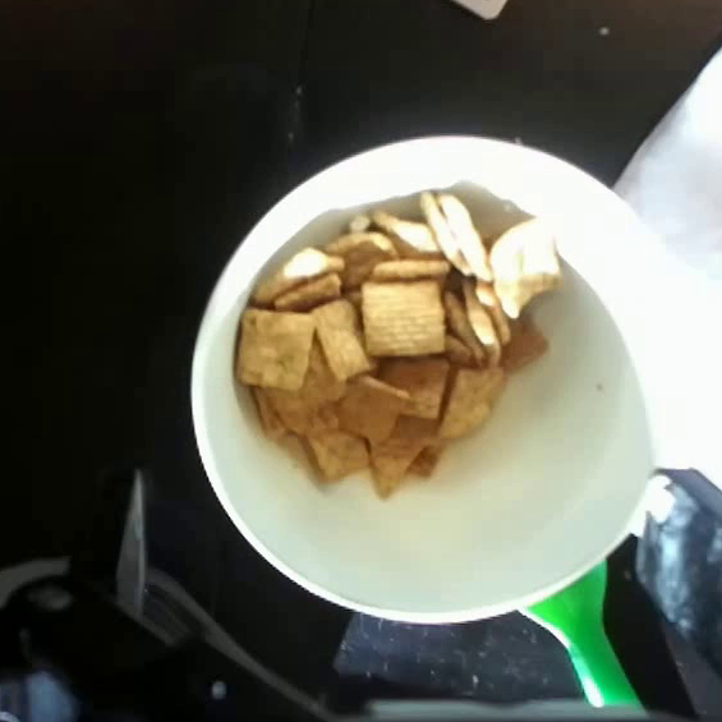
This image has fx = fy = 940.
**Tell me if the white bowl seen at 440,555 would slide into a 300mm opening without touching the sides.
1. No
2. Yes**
2.

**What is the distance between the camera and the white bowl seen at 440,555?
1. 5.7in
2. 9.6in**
2.

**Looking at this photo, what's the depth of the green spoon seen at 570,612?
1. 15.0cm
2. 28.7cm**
2.

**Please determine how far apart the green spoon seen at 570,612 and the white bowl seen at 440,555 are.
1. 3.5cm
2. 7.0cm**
2.

